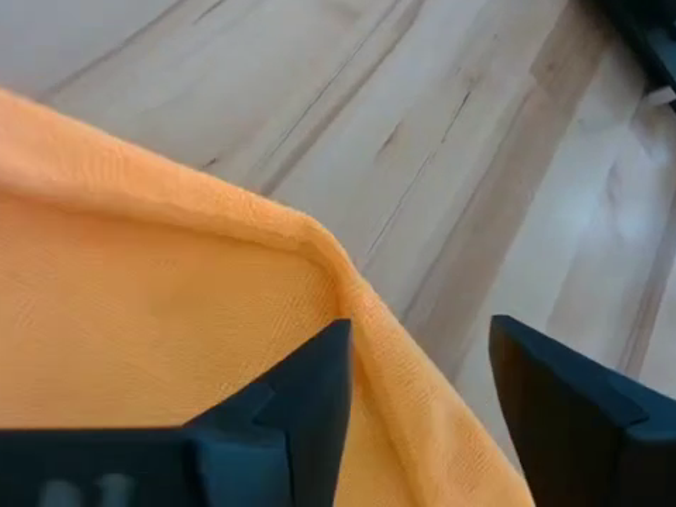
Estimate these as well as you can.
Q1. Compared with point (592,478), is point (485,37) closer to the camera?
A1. No

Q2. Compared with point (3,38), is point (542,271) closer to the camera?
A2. No

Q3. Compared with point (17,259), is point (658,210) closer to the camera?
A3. No

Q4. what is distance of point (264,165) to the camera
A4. About 18.3 centimeters

